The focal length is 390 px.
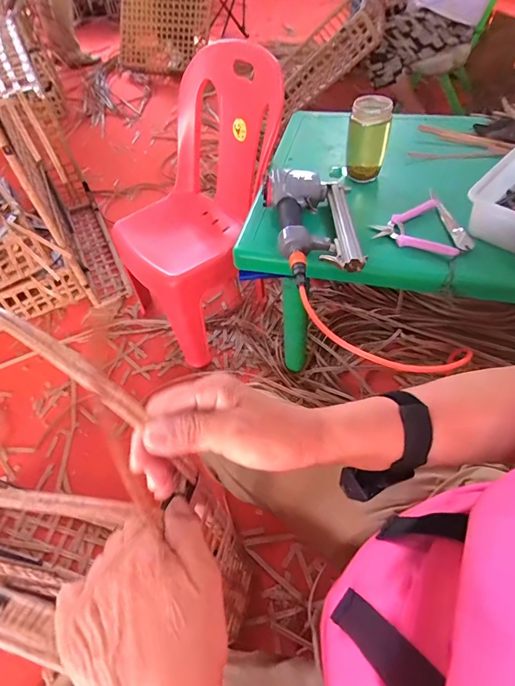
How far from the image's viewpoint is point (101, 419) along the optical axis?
102.7cm

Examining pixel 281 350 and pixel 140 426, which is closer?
pixel 140 426

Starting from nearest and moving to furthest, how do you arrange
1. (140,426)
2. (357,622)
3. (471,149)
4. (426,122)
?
(140,426)
(357,622)
(471,149)
(426,122)

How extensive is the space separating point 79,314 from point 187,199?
0.525 metres

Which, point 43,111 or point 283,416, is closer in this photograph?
point 283,416

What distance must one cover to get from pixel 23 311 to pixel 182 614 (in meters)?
1.281

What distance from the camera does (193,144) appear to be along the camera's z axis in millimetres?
1046

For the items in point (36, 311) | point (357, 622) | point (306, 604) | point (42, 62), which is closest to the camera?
point (357, 622)

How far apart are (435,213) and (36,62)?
2.437 m

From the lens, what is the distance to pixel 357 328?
1.186 m

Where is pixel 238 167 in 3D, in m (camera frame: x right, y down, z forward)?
(-0.051, -0.475, 1.050)

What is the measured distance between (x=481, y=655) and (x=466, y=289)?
21.76 inches

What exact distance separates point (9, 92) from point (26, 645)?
0.971 metres

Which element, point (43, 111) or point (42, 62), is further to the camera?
point (42, 62)

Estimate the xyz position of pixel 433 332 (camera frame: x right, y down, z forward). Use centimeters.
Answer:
(52.8, -3.1, 116.3)

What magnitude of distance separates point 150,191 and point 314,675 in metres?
1.817

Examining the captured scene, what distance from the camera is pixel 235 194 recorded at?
109.8 centimetres

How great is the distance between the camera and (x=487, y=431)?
0.310 meters

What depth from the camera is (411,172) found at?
0.897 meters

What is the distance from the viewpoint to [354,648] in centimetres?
31.6

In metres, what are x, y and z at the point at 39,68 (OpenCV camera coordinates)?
(-1.206, -1.518, 2.143)

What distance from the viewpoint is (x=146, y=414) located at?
24.9cm

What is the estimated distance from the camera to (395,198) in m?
0.896
